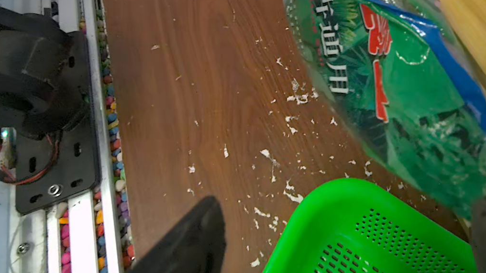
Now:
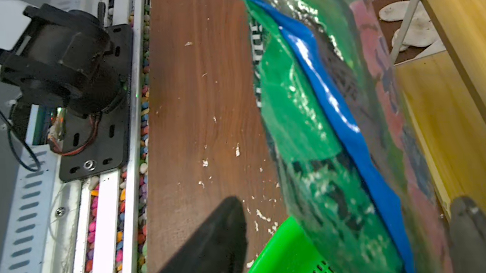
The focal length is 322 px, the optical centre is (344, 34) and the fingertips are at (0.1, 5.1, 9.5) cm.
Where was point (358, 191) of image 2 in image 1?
[476, 127]
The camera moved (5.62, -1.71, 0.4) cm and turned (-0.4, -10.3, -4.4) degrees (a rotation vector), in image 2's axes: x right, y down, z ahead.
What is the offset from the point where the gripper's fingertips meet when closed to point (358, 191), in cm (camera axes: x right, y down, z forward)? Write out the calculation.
Same point in image 1: (476, 127)
Lens distortion: small
Corrected for the turn = (476, 127) rotated by (0.4, 10.3, 4.4) degrees = (541, 146)
Disparity in x = 541 - 358 = 183 px
Pixels from centre = 541 - 344 = 197 px
Depth = (focal length * move right - pixels from centre * move ahead) / disparity = (322 * 5.62 - 197 * 0.4) / 183 = (1809.64 - 78.8) / 183 = 1730.84 / 183 = 9.5 cm
Right of the camera ~ 0.4 cm
Down from the camera ~ 4.3 cm
From the fingertips = (right, down, depth) - fingertips = (0.4, 4.3, 9.5) - (0.1, 5.1, 9.5) = (0.3, -0.8, 0.0) cm
Between the fingers? yes
